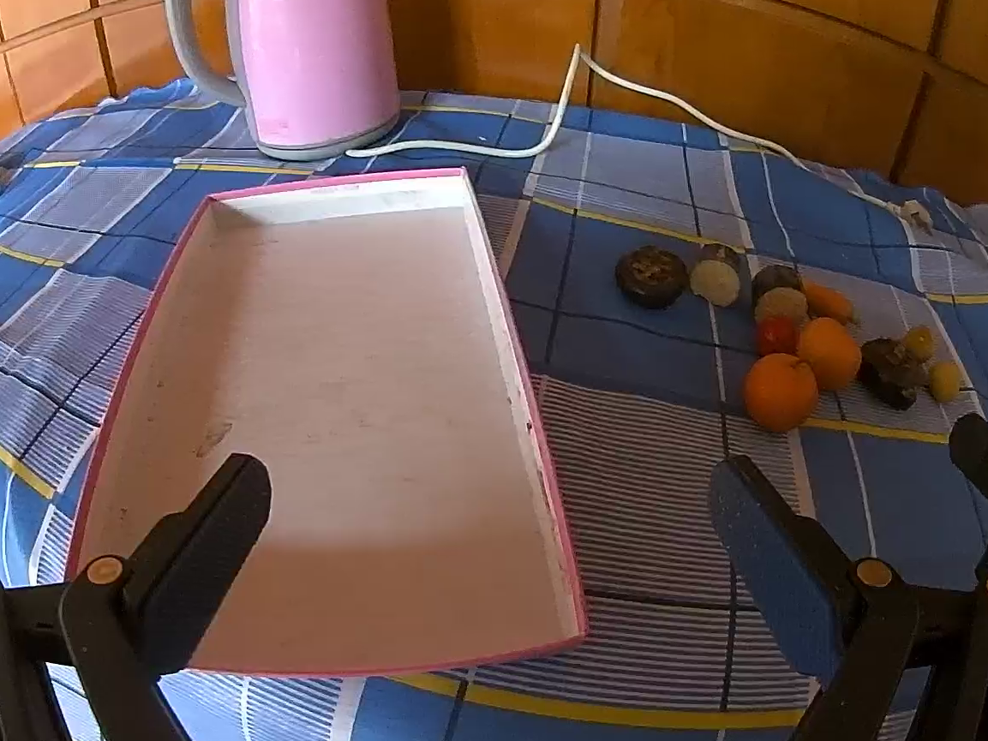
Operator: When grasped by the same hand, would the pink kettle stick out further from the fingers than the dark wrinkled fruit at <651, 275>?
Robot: Yes
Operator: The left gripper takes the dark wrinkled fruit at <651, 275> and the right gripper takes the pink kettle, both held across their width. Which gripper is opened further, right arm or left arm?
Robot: Right arm
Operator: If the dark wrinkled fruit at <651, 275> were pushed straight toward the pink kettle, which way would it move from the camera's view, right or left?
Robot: Left
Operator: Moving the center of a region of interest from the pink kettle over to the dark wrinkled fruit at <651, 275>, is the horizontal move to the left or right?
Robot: Right
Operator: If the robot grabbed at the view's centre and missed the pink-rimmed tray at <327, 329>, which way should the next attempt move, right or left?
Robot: Left
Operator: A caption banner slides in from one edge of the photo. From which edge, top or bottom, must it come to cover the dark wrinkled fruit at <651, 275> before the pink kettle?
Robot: Bottom
